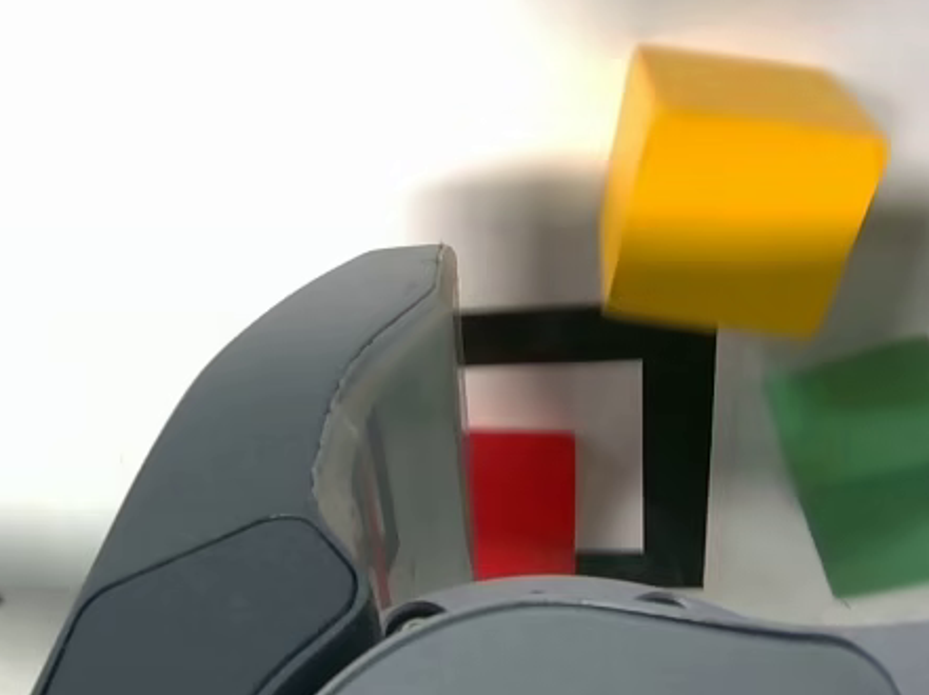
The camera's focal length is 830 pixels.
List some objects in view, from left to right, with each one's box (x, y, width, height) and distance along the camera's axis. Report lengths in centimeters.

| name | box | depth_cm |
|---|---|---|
| red cube | [468, 430, 107, 149] | 21.6 |
| yellow cube | [600, 46, 287, 291] | 13.8 |

